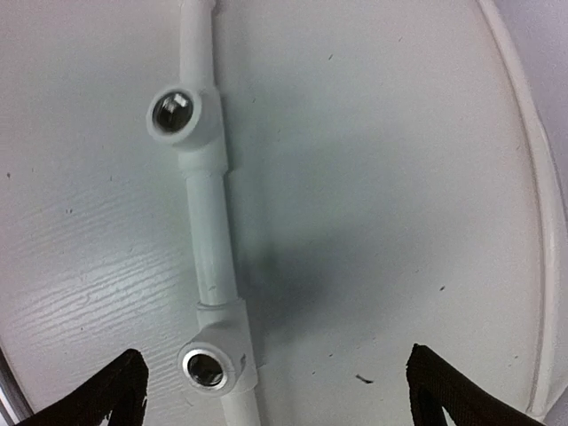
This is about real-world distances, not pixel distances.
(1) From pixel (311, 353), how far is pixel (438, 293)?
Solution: 13.5 cm
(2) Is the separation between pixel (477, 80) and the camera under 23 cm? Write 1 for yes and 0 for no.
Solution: 0
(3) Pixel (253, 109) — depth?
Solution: 23.1 cm
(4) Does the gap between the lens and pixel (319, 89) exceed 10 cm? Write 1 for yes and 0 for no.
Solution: 1
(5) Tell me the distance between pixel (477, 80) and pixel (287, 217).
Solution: 29.8 cm
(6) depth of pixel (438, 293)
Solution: 25.8 cm
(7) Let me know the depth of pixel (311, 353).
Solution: 22.7 cm
